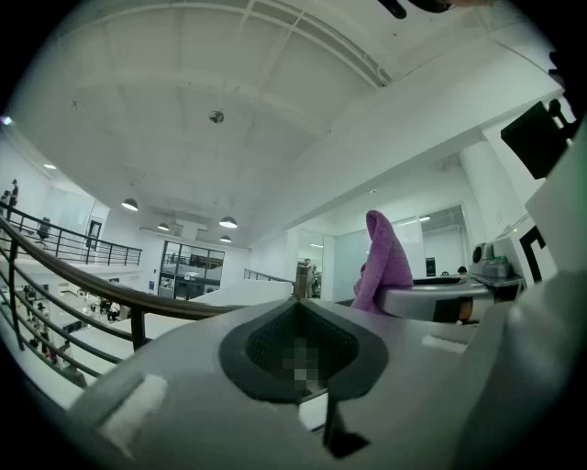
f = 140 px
camera-to-spot at x=289, y=251 distance: 11.2 feet.
the spot at x=178, y=263 depth value: 19.6 feet.
more remote of the spot at x=204, y=250 and the spot at x=174, y=155: The spot at x=204, y=250.
nearest pick (the spot at x=370, y=133, the spot at x=205, y=230): The spot at x=370, y=133.
the spot at x=182, y=274 distance from lens: 19.7 feet.
